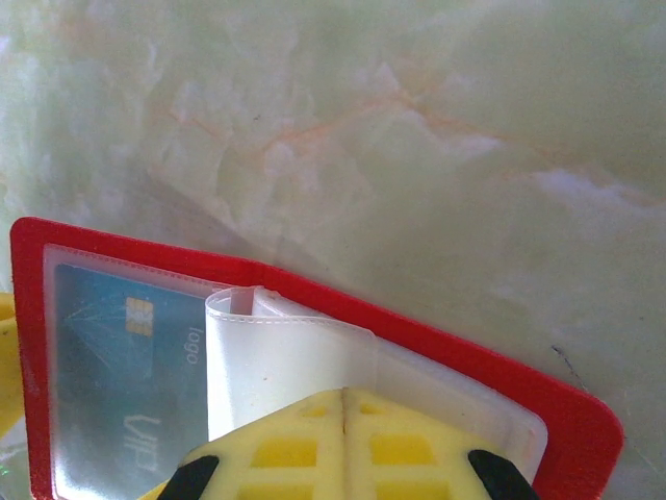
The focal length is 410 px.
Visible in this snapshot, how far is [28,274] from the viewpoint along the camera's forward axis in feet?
0.39

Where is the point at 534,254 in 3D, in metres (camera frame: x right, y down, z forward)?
(0.038, 0.001, 0.077)

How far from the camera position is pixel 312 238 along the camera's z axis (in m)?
0.10

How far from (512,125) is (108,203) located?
13.9 centimetres

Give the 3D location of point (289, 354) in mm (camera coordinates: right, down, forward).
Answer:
(-12, 26, 101)

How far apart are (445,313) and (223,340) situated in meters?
0.06

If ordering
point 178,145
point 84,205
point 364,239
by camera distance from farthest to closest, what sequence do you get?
point 84,205
point 178,145
point 364,239

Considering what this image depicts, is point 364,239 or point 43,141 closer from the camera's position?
point 364,239

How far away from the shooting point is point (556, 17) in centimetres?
6.9

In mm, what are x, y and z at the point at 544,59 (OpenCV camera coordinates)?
(37, -34, 71)

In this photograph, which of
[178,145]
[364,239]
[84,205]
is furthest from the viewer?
[84,205]

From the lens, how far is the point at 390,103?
0.09 meters

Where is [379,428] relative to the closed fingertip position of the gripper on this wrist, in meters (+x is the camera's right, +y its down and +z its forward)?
(0.006, -0.005, -0.021)

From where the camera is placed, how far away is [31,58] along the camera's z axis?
0.537 feet

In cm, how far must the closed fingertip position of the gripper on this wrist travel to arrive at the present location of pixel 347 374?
0.8

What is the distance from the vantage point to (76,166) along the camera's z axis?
158 millimetres

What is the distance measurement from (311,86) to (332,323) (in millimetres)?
57

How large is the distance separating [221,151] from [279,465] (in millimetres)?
83

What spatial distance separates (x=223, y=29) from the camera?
109 mm

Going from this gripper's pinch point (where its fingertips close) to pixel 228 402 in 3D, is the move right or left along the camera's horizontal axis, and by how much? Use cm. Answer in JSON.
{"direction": "left", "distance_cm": 3.2}

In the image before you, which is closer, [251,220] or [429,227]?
[429,227]

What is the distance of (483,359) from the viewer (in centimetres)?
8.2

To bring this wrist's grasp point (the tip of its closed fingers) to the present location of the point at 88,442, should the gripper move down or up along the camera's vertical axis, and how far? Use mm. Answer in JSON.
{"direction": "down", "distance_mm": 27}

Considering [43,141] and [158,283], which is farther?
[43,141]

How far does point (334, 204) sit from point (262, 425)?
51mm

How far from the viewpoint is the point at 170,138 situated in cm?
12.6
